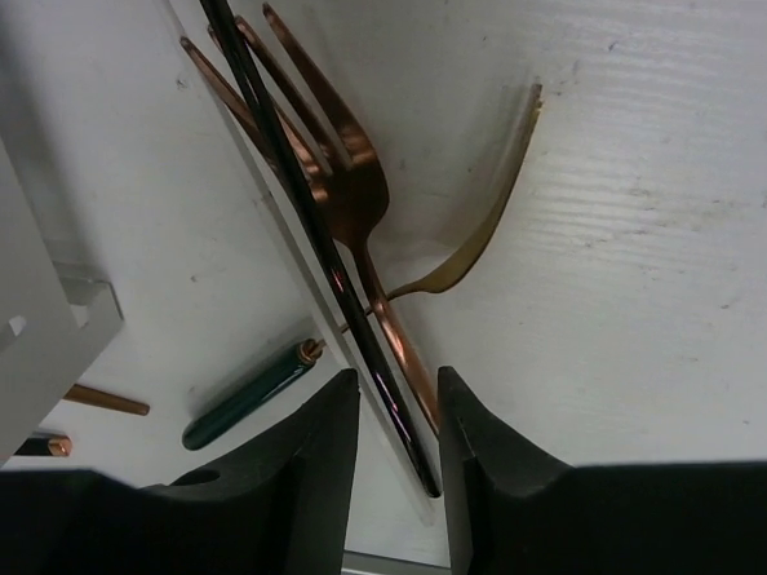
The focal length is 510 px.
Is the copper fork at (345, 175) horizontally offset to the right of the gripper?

No

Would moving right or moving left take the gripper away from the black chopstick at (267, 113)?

Right

